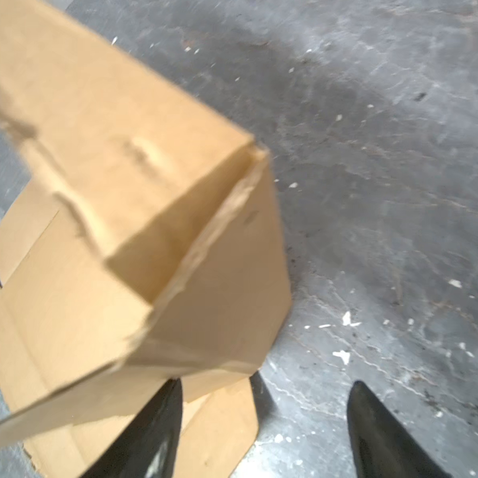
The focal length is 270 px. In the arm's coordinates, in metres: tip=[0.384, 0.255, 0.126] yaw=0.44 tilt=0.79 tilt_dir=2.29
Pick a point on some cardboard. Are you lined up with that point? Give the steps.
Cardboard: at (110, 238)
Spot straight below the gripper: (303, 356)
Offset right in the picture ≈ -0.015 m
Offset up in the picture ≈ 0.038 m
Picture right, in the arm's axes = (cos(yaw), sin(yaw)) = (cos(0.44), sin(0.44)) = (0.905, 0.426)
Picture up, in the arm's axes = (-sin(yaw), cos(yaw)) = (-0.426, 0.905)
Move = offset right × picture right + offset up × picture up = -0.015 × (0.905, 0.426) + 0.038 × (-0.426, 0.905) = (-0.030, 0.028) m
New position = tip + move = (0.384, 0.255) + (-0.030, 0.028) = (0.354, 0.283) m
Distance to move = √((-0.030)² + 0.028²) = 0.041 m
Lined up (within 0.02 m)? 0.041 ≥ 0.02, so no
